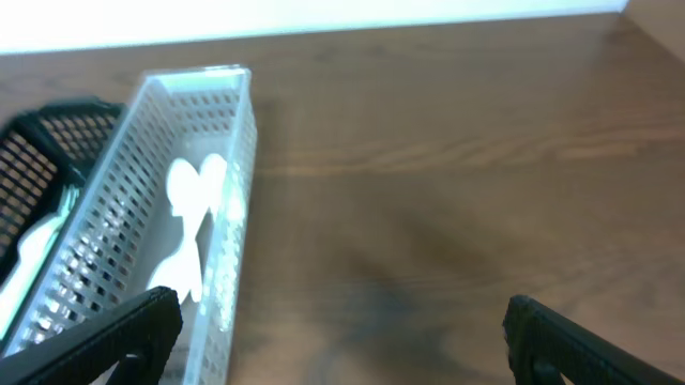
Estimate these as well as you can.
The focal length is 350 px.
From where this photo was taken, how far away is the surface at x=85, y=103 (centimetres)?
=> 36.7 centimeters
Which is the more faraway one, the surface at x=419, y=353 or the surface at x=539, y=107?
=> the surface at x=539, y=107
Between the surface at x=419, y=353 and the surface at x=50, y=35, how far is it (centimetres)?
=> 77.0 centimeters
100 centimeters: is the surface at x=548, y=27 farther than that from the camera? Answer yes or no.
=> no
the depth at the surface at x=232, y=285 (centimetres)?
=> 31.5 centimeters
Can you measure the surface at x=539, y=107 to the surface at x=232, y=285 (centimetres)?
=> 44.5 centimeters
